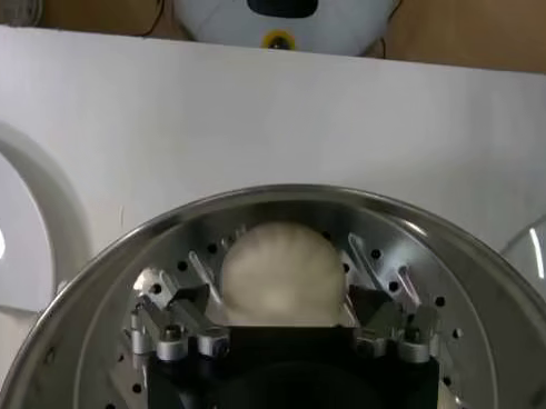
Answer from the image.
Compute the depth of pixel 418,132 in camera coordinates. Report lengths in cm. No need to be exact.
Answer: 40 cm
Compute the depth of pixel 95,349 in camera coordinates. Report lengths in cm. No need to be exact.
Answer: 23 cm
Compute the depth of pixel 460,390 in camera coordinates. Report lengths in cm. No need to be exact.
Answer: 24 cm
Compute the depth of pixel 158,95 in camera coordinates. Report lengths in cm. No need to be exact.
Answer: 38 cm
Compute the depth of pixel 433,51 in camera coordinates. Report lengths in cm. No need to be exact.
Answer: 114 cm
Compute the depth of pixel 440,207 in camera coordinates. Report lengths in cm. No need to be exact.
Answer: 40 cm
